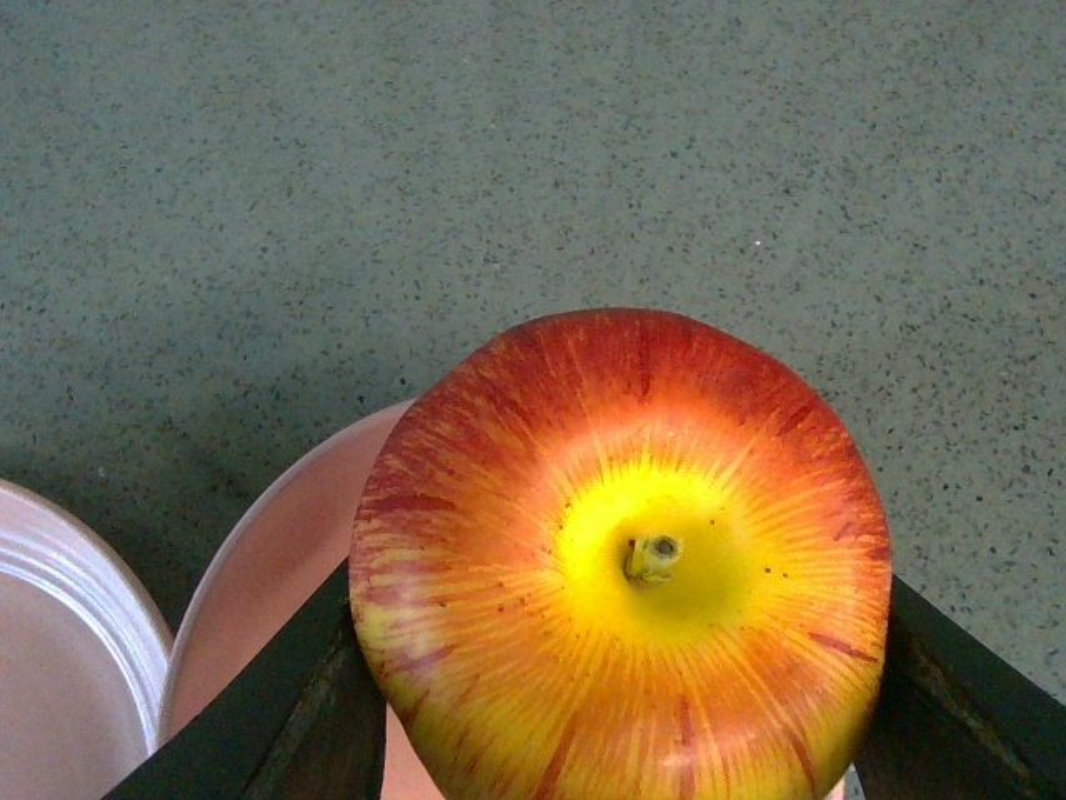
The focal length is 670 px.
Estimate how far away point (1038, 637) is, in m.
0.19
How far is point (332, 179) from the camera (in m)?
0.25
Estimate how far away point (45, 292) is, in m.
0.22
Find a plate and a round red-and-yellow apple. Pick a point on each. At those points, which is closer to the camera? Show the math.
Plate: pixel (84, 632), depth ~ 16.6 cm
Round red-and-yellow apple: pixel (623, 570), depth ~ 7.5 cm
Comparison: 7.5 < 16.6
Closer to the camera: round red-and-yellow apple
